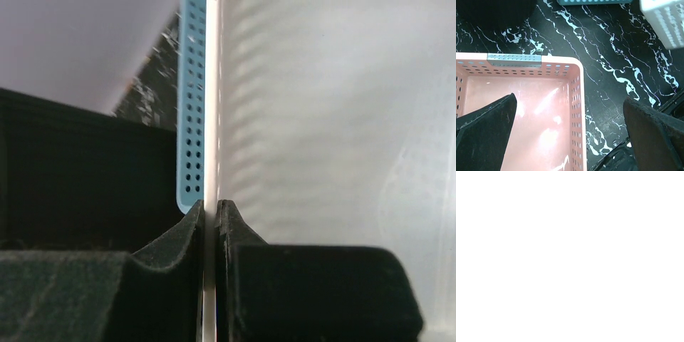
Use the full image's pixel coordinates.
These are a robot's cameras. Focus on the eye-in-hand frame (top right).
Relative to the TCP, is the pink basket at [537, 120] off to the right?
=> no
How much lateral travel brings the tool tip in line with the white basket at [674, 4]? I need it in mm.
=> 153 right
